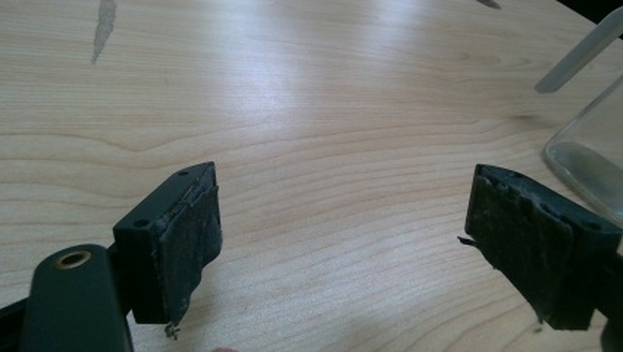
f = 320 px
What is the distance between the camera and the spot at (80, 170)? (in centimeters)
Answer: 12.6 cm.
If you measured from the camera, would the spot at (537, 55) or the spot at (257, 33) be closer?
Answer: The spot at (257, 33).
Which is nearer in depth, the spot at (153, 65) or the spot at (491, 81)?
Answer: The spot at (153, 65).
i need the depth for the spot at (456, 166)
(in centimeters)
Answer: 19.0 cm.
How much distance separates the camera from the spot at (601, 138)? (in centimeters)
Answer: 19.1 cm.
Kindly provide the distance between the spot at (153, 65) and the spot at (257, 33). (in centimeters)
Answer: 8.4 cm.
